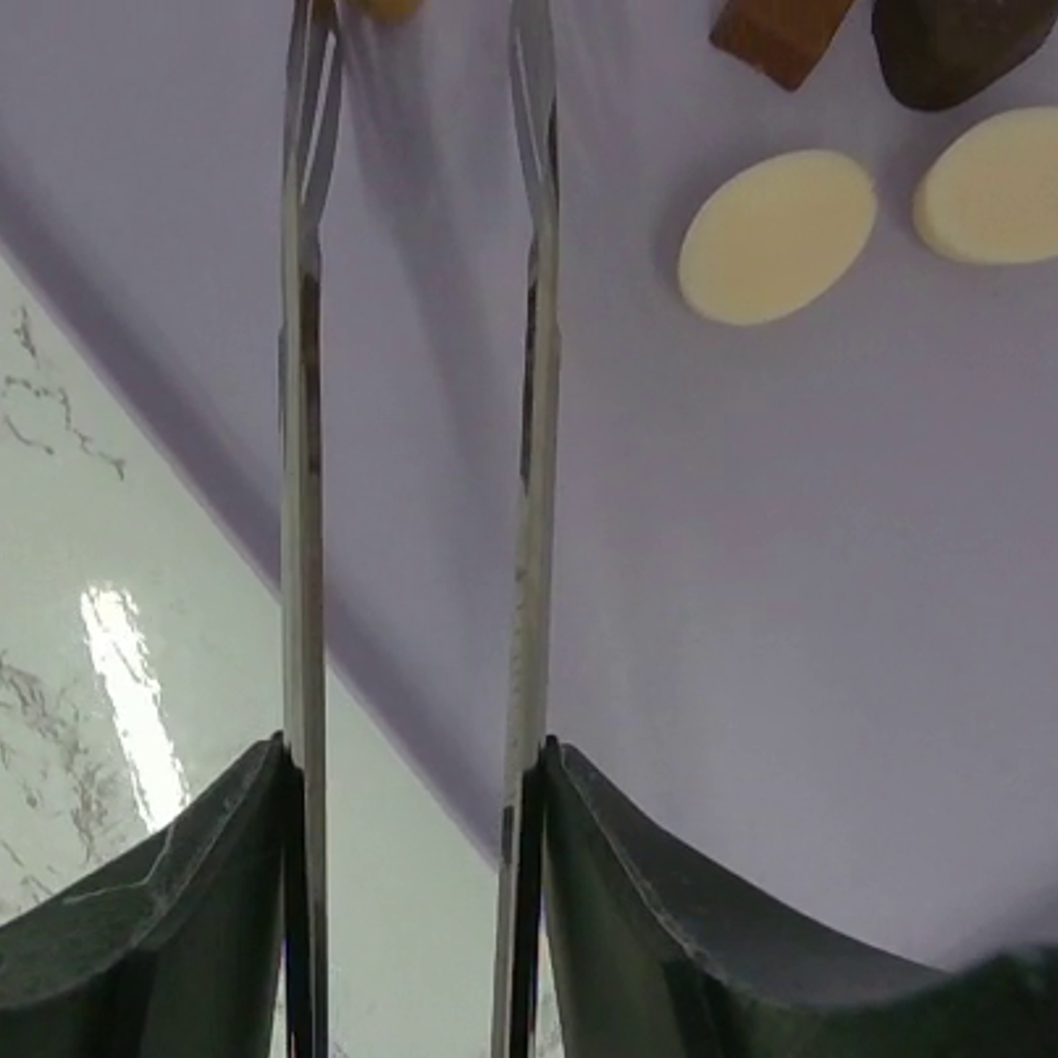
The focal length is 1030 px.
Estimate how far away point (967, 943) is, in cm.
23.7
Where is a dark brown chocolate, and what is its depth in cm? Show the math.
Pixel: (946, 43)
Opposite edges: (878, 51), (1035, 51)
Span in the image = 1035 − 878 = 157 px
Actual span ≈ 2.9 cm
Distance from the camera = focal length × actual span / span in the image = 1030 × 2.9 / 157 = 19.0 cm
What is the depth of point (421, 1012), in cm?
24.8
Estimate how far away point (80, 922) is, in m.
0.084
